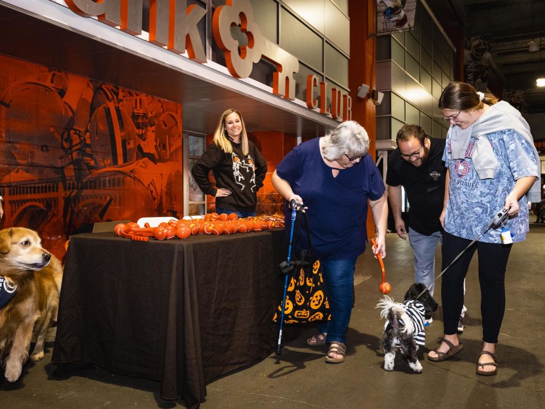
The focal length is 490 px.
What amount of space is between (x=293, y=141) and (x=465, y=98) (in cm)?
799

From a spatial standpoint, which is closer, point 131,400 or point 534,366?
point 131,400

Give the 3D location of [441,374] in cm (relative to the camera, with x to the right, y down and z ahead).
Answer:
(103, 103, 296)

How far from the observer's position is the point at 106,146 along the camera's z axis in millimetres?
6110

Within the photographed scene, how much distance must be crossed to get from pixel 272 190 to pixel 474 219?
25.0 ft

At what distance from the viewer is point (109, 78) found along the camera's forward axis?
5927mm

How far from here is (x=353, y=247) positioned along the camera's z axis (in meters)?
3.22

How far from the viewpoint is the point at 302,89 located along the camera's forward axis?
30.3 ft

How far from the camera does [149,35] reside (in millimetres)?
5127

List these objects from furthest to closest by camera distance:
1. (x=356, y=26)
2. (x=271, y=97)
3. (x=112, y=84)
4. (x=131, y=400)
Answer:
(x=356, y=26)
(x=271, y=97)
(x=112, y=84)
(x=131, y=400)

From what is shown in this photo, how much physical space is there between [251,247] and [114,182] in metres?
3.75

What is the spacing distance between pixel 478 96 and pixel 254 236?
161 cm

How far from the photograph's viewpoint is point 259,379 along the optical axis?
2.90 metres

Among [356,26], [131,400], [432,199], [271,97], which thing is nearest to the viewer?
[131,400]

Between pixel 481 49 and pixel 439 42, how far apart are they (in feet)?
6.49

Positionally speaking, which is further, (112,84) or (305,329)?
(112,84)

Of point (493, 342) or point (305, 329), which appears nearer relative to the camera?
point (493, 342)

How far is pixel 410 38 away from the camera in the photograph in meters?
14.7

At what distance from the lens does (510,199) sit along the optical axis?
8.65 feet

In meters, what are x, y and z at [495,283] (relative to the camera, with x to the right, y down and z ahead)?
(1.32, 0.47, 2.88)

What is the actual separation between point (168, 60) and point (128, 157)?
1577 mm

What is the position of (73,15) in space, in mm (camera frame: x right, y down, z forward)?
(-1717, -1635, 4307)

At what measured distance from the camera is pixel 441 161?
3555 millimetres
